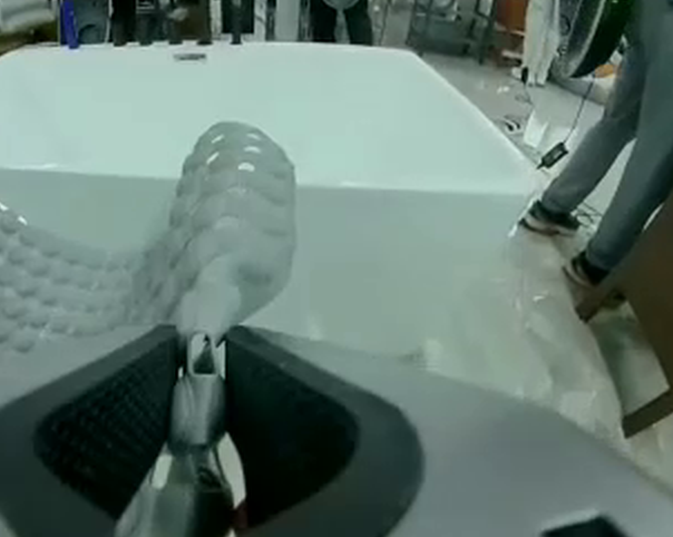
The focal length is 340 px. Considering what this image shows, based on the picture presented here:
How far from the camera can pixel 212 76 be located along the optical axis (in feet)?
2.580

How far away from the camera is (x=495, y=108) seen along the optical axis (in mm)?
2240

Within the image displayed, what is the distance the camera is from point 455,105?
30.71 inches

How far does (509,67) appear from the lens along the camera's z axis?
115.05 inches

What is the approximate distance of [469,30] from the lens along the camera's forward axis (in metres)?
2.817

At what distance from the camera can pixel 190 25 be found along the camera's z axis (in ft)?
7.029
